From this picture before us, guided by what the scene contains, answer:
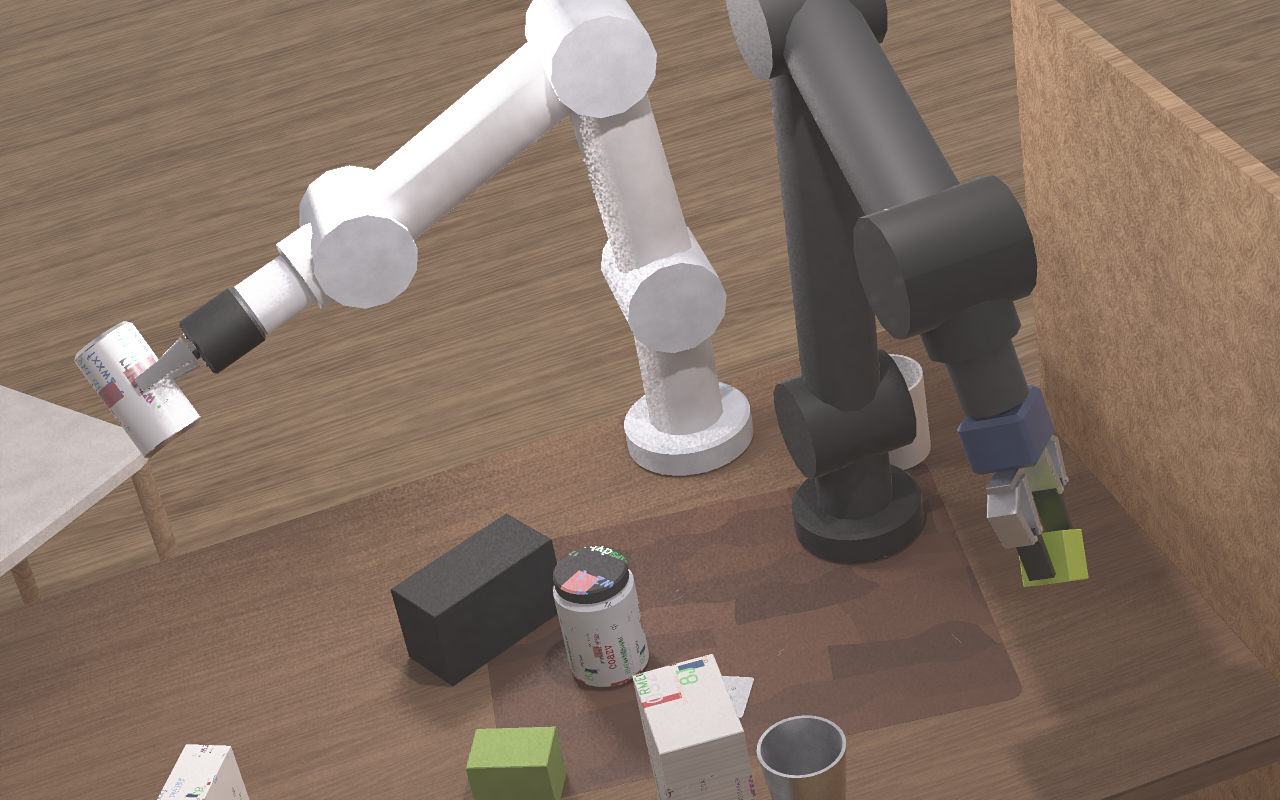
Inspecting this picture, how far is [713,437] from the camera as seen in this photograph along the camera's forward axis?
2418mm

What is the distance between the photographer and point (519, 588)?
7.311 feet

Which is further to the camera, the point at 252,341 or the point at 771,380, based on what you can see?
the point at 771,380

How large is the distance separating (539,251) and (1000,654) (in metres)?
2.242

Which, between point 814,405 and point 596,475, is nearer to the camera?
point 814,405

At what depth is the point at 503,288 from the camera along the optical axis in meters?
4.168

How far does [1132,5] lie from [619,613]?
2.912 metres

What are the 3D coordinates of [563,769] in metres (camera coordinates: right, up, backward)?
(-0.067, -0.326, -2.081)

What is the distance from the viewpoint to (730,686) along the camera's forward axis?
2.150 metres

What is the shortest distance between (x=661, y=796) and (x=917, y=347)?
0.772 m

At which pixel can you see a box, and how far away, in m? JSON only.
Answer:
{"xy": [477, 599], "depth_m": 2.195}

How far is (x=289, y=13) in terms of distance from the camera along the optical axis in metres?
5.313

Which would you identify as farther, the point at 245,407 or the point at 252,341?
the point at 245,407

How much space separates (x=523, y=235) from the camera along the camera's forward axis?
431.3 centimetres

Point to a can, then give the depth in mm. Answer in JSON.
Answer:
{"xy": [132, 406], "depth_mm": 2250}

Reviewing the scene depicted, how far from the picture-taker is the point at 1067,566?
182.1 centimetres

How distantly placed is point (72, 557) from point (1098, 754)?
6.965 feet

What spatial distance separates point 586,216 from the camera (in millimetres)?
4334

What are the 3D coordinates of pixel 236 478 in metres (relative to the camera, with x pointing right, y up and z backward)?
(-0.652, -0.127, -3.808)
